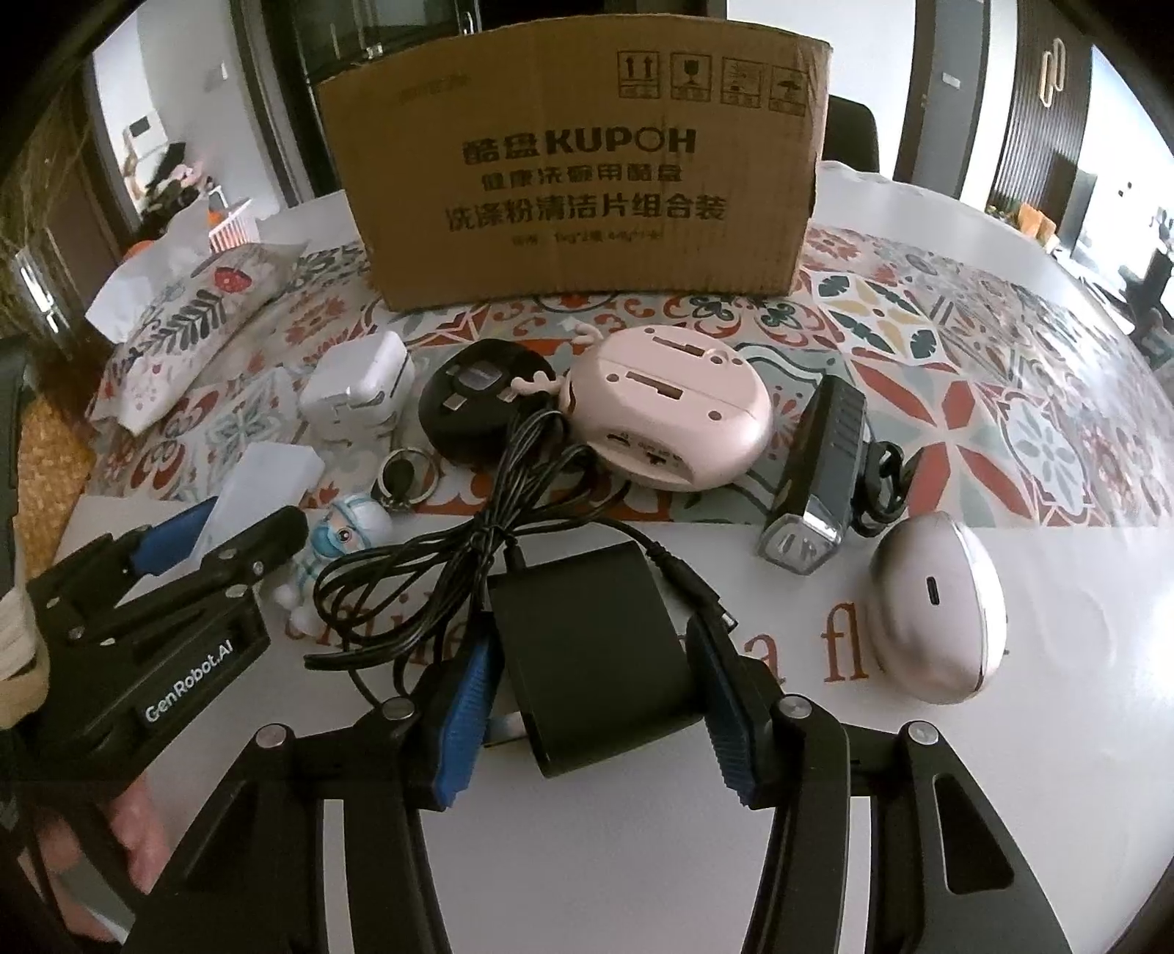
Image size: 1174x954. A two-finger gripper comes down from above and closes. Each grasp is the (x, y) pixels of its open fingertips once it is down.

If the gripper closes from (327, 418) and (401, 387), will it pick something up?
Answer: No

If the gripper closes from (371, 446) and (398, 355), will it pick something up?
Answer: Yes

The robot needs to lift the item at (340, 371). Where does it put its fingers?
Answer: [[287, 432], [451, 373]]

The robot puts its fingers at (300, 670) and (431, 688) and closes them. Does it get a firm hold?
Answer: Yes

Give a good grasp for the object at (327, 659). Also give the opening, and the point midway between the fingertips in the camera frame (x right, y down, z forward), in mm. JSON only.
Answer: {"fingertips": [[361, 718], [362, 633]], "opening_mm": 28, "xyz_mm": [-73, 53, 121]}

